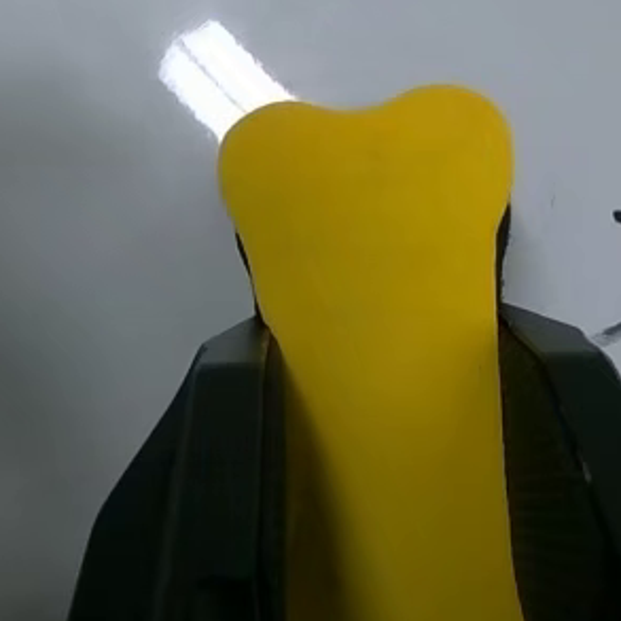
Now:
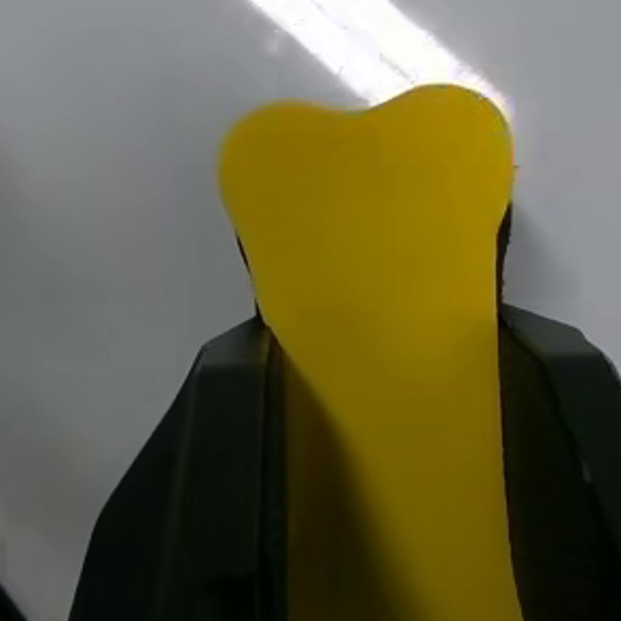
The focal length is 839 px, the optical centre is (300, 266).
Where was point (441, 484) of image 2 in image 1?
moved
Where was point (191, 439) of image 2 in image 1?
on the gripper
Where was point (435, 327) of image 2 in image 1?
moved
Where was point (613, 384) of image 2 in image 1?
on the gripper
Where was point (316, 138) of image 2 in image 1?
moved
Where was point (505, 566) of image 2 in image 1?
on the gripper
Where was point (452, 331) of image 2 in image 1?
moved
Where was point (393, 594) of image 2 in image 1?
moved
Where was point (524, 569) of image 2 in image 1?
on the gripper
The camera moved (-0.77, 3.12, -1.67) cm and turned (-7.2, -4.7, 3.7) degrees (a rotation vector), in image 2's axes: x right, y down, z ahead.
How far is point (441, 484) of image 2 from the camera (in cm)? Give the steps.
Match in image 1: it moved, so can't triangulate
Depth: about 9.1 cm
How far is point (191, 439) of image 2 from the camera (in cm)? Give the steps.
Match in image 1: it moves with the camera, so can't triangulate
Depth: about 7.2 cm
